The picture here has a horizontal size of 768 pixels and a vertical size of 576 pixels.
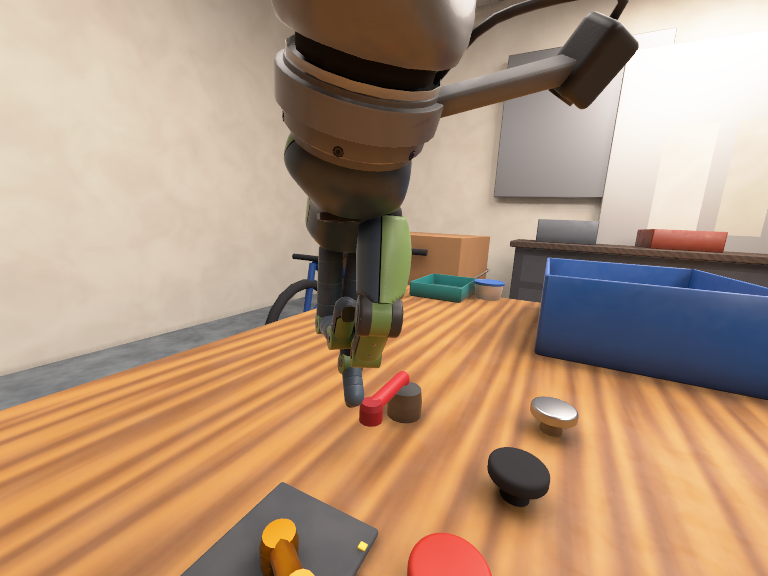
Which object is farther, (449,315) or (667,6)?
(667,6)

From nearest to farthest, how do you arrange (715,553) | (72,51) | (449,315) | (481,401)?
(715,553) < (481,401) < (449,315) < (72,51)

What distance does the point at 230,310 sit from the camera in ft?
11.101

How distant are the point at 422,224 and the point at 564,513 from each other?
3839 mm

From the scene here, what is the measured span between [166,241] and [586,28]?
3230mm

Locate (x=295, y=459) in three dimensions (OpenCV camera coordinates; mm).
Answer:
(-89, 173, 332)

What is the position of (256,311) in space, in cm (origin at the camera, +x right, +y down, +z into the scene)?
(-140.1, 25.8, 361.1)

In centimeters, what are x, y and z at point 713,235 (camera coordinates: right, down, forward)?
(223.0, -35.5, 222.4)

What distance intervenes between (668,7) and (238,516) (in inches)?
170.94

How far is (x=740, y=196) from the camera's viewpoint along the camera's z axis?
2.643m

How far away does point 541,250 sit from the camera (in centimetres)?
258.8

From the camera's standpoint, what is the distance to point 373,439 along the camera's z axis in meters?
0.369

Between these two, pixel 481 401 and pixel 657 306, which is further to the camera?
pixel 657 306

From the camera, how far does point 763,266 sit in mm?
2047

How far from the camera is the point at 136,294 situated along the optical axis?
8.461ft

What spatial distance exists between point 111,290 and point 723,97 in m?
4.944

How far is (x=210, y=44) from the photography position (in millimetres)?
2848

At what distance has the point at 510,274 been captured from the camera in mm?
3622

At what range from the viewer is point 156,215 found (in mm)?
2636

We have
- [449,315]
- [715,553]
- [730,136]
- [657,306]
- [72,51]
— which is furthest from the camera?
[730,136]

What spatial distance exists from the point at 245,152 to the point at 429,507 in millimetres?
3683

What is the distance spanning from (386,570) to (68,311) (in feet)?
9.569

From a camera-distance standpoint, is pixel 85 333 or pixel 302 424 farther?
pixel 85 333
